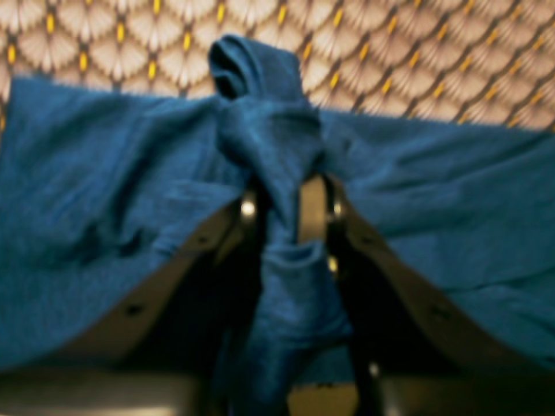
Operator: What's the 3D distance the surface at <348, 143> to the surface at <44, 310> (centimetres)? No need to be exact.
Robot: 20 centimetres or so.
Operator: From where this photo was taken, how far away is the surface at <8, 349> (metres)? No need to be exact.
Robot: 0.17 metres.
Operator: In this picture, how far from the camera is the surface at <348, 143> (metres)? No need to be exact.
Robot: Roughly 0.20 metres.
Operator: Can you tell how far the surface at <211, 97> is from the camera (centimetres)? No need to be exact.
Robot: 17 centimetres from the camera.
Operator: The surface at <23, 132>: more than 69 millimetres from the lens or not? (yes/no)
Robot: Yes
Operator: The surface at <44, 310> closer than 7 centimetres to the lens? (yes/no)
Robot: No
